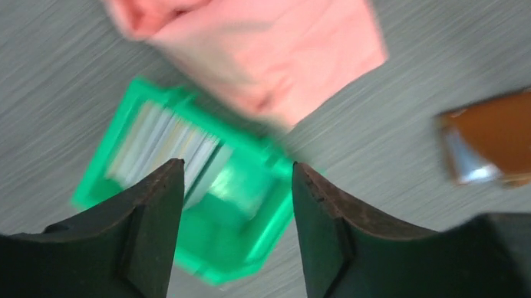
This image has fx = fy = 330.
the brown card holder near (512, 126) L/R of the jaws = right
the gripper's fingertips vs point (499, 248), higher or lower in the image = higher
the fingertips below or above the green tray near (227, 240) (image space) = above
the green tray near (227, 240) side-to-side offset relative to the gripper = left: 1.2 cm
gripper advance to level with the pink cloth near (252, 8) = 13.3 cm
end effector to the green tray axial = 4.0 cm
